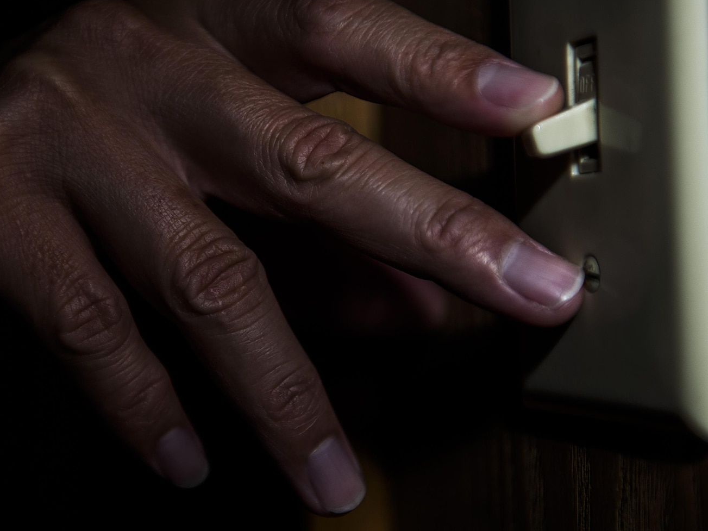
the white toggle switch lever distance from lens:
0.143 m
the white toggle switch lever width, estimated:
0.007 m
